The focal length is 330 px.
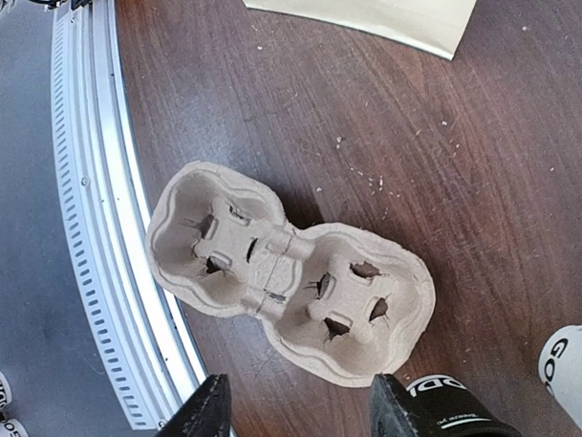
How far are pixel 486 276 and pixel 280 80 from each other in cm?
24.3

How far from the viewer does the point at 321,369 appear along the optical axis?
204mm

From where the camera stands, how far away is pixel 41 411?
321 millimetres

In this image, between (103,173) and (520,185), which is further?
(103,173)

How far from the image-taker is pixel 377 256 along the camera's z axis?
207 millimetres

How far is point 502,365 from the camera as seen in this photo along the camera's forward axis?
0.707 feet

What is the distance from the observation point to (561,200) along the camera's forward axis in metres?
0.213

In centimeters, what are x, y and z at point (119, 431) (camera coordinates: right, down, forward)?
(-20.2, 25.0, 28.8)

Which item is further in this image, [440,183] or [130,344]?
[130,344]

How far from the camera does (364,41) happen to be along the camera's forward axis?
0.258m

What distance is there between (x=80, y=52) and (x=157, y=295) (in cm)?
33.9

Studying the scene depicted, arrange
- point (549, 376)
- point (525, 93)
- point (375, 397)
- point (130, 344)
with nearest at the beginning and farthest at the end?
1. point (375, 397)
2. point (549, 376)
3. point (525, 93)
4. point (130, 344)

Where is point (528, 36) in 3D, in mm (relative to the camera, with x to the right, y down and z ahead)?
(233, -179, 223)

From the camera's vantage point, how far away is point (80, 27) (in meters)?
0.340

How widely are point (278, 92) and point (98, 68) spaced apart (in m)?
0.247

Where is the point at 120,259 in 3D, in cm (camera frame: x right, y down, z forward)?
(-17.2, 4.1, 29.6)

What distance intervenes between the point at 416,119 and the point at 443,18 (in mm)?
87

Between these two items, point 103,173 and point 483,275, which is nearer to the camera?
point 483,275

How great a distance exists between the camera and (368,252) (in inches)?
8.26

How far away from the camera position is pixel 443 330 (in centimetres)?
23.0

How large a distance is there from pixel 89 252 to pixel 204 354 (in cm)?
16.8

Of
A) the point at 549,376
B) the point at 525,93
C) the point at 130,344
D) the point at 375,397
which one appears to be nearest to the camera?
the point at 375,397

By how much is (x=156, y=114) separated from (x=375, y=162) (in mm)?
218
